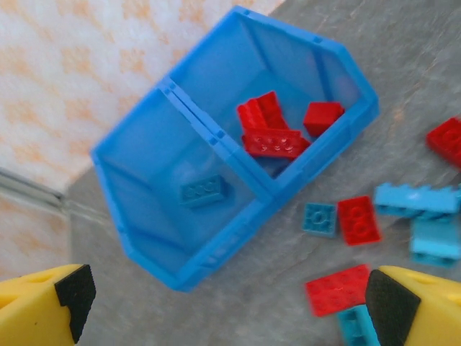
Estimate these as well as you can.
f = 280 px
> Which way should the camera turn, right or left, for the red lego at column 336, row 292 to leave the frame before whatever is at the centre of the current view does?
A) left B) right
A
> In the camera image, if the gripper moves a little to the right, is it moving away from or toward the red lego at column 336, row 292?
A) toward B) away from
A
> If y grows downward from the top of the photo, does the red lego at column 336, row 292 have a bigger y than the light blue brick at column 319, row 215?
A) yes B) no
A
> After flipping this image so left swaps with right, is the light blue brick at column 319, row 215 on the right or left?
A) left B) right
A
